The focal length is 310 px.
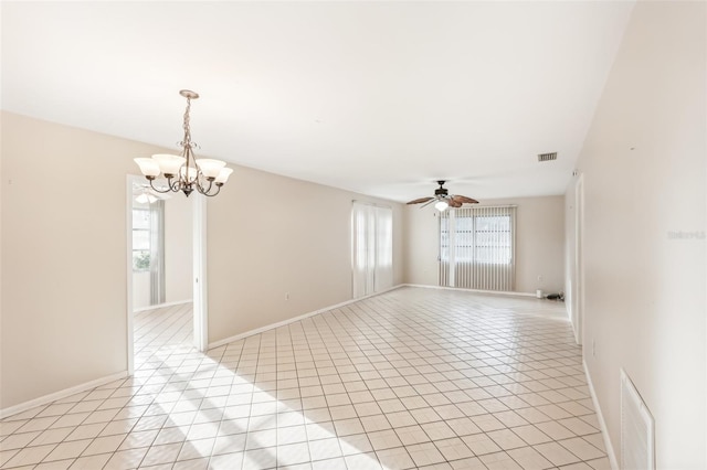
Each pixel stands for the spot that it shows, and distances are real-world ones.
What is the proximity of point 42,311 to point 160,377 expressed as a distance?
122 cm

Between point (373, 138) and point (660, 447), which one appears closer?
point (660, 447)

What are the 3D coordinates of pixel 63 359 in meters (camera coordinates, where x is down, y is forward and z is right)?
(1.14, 2.87, -2.67)

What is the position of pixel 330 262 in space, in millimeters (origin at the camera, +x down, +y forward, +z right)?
(555, 6383, -464)

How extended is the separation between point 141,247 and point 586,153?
777 cm

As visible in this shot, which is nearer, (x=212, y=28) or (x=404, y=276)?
(x=212, y=28)

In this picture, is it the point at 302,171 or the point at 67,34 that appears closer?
the point at 67,34

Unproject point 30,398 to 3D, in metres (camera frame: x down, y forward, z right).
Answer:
(1.41, 2.68, -2.78)

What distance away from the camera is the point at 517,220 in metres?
7.94

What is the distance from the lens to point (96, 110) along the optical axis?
2572 millimetres

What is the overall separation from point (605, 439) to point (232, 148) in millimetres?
4268

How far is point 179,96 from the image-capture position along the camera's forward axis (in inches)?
90.5

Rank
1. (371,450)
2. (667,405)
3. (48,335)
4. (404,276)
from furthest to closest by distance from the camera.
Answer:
(404,276), (48,335), (371,450), (667,405)

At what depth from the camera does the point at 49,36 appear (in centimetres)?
162

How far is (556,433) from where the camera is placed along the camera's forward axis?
2314 mm

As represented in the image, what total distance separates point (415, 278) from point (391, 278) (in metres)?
1.05

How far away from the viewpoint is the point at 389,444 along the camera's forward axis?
87.2 inches

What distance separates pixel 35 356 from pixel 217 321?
68.9 inches

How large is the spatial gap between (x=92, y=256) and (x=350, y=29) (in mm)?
3197

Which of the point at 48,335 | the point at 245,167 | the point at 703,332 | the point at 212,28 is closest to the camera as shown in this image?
the point at 703,332

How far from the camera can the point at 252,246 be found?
470 centimetres

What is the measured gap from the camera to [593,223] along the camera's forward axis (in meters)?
2.55

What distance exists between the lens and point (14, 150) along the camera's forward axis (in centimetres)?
261
